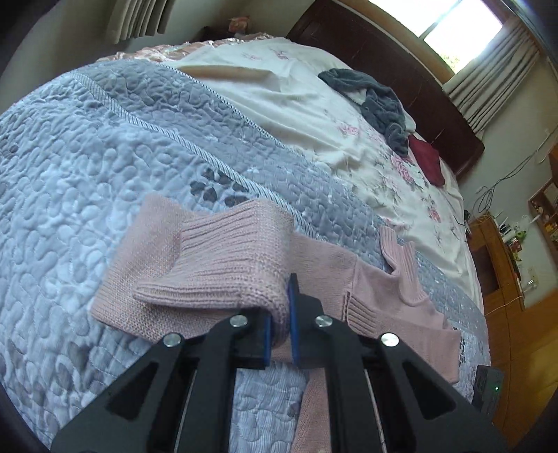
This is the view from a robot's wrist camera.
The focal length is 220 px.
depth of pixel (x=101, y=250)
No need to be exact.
6 in

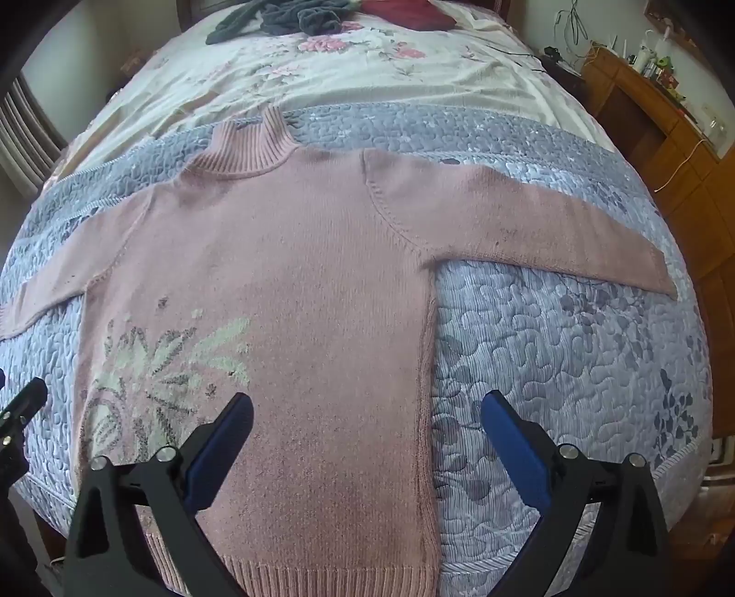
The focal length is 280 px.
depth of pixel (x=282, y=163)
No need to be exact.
13 in

